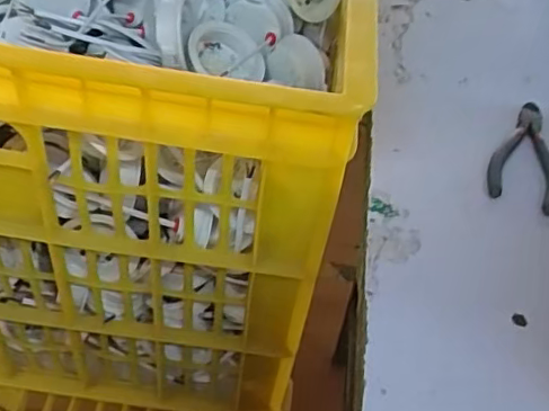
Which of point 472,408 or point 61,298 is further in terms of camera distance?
point 61,298

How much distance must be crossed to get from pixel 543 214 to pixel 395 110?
0.14m

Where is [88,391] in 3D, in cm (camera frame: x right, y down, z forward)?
(-20.3, 20.3, 70.9)

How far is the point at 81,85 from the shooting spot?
42.3cm

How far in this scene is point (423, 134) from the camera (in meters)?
0.50

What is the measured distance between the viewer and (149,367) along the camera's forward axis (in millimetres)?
687

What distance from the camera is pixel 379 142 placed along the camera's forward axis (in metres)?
0.49

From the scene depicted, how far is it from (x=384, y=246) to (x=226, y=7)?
12.74 inches

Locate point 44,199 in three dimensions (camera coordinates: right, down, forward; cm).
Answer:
(-17.8, -0.4, 50.2)

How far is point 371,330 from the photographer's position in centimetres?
35.8

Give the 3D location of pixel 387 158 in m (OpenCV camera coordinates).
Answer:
(0.083, -0.035, 0.475)

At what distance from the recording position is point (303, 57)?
590mm

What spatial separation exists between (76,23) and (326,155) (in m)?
0.32

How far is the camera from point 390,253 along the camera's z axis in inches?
15.85

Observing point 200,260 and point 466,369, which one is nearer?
point 466,369

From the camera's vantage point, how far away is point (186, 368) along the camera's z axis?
2.222 feet

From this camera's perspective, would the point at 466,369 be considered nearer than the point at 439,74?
Yes

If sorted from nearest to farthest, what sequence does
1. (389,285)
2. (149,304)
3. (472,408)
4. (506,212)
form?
(472,408)
(389,285)
(506,212)
(149,304)

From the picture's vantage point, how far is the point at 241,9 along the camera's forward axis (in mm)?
613

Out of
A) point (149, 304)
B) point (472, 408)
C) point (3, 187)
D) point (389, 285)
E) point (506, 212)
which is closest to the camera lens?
point (472, 408)

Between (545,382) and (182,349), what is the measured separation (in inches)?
15.96

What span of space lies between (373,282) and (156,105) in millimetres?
184

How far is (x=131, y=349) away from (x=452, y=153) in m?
0.40
